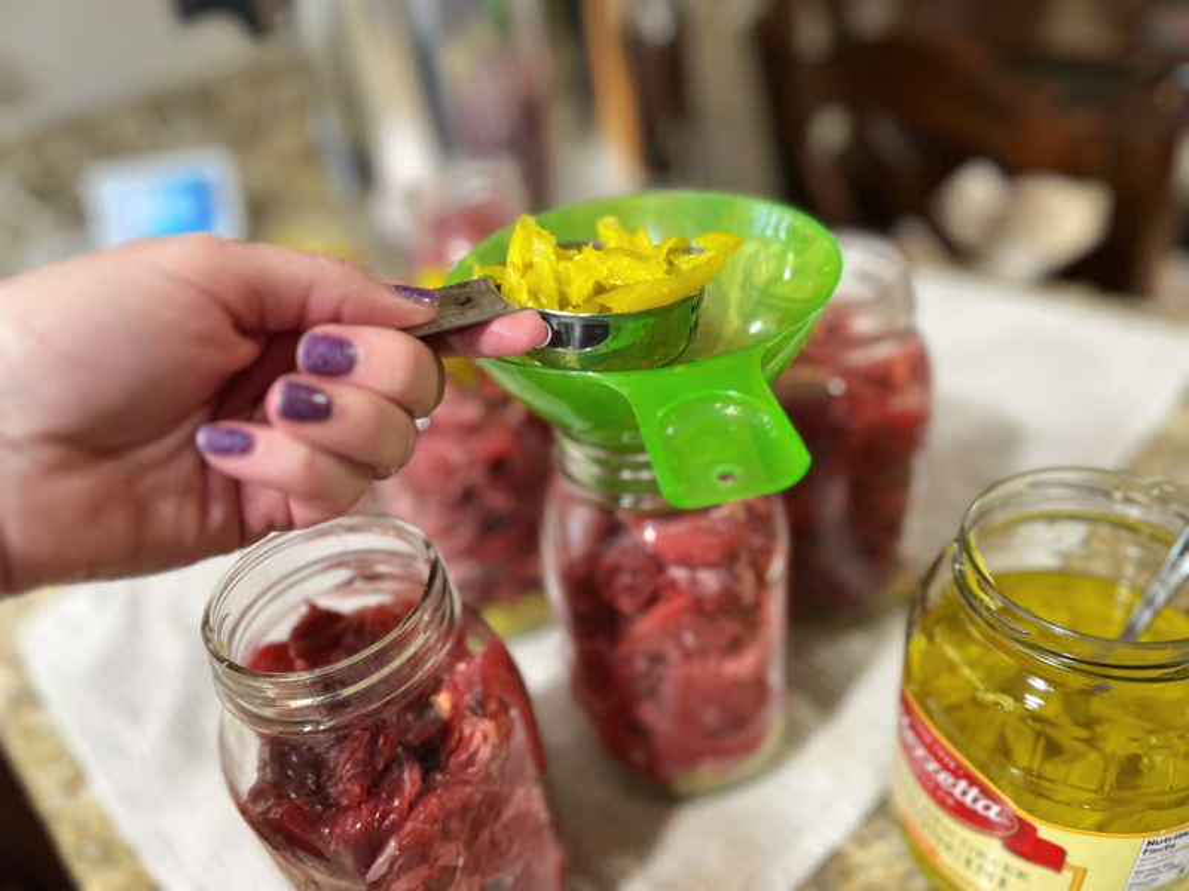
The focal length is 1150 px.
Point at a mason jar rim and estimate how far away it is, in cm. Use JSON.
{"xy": [345, 667], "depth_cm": 35.8}
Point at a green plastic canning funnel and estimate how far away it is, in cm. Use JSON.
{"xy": [721, 361], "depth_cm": 34.6}
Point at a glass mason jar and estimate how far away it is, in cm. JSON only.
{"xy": [856, 434], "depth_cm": 51.6}
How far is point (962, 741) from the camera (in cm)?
38.1
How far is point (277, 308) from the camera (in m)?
0.355
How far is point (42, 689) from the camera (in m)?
0.554
